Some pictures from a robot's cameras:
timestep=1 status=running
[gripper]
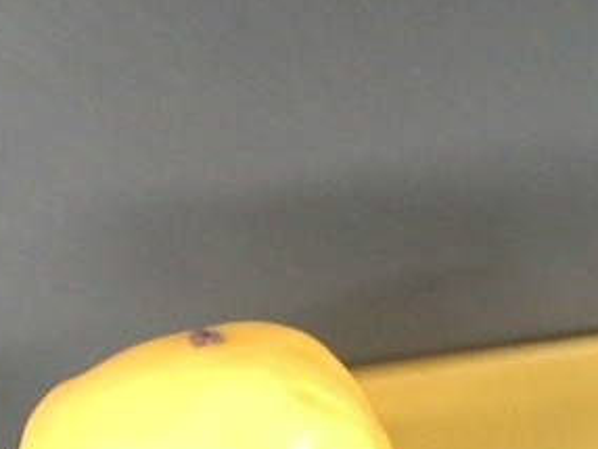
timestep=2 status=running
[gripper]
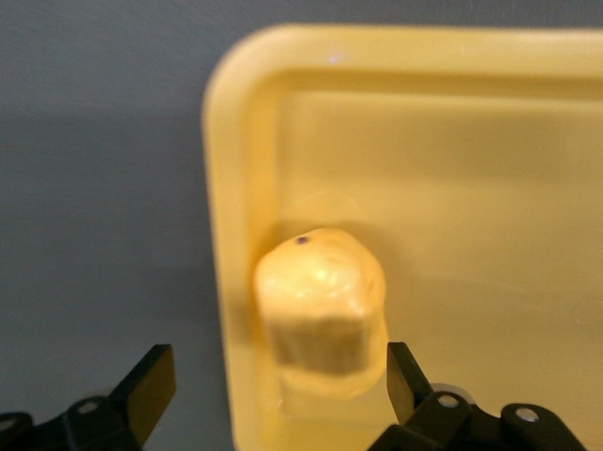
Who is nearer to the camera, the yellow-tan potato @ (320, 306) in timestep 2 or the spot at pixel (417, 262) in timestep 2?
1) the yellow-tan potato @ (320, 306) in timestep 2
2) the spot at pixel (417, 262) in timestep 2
1)
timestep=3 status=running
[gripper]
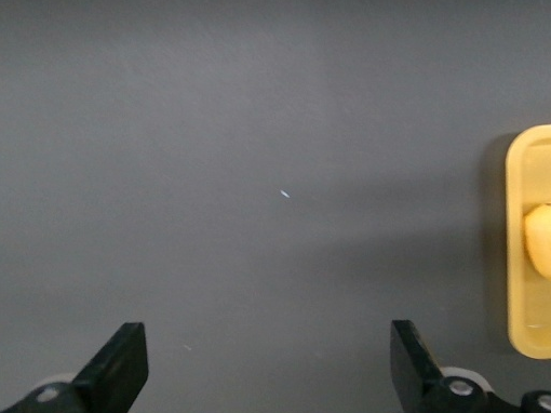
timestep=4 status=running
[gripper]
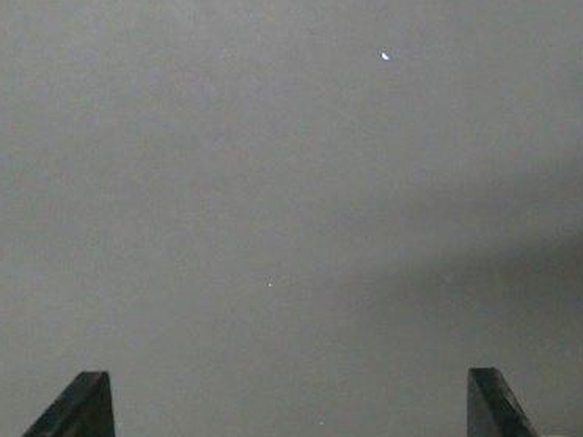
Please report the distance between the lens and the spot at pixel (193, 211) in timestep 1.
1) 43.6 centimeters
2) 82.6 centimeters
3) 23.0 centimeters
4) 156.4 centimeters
3)
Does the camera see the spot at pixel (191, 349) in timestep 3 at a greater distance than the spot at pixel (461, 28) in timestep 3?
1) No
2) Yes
2)
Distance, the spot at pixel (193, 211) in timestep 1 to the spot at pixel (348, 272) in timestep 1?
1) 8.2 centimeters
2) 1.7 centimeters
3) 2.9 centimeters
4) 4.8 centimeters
4)
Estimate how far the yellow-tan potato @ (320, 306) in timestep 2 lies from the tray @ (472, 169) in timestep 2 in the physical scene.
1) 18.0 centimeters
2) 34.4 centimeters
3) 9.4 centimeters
3)
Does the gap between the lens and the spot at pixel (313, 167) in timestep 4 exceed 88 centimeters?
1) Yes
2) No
2)
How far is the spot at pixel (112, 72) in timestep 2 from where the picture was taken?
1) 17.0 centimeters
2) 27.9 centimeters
1)
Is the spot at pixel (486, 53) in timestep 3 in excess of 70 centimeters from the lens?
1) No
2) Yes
1)
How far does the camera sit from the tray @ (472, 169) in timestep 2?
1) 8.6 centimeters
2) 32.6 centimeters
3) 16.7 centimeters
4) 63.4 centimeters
3)
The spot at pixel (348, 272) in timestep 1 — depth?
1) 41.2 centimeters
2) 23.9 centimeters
2)
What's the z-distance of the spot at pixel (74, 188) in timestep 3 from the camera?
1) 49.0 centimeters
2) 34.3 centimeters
1)
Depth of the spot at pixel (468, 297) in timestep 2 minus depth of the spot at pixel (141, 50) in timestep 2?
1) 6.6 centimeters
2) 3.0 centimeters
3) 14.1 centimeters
2)
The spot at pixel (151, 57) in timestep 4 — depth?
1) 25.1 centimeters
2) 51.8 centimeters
2)
